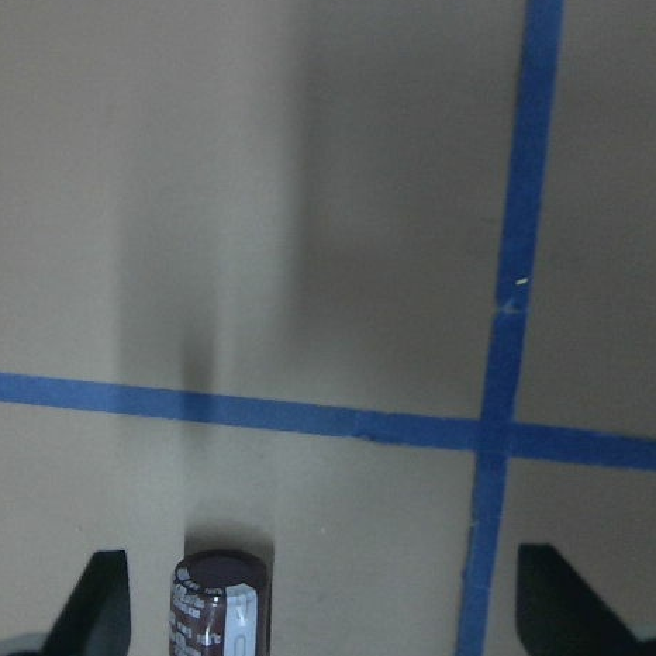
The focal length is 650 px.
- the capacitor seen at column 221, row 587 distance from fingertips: 4.1 cm
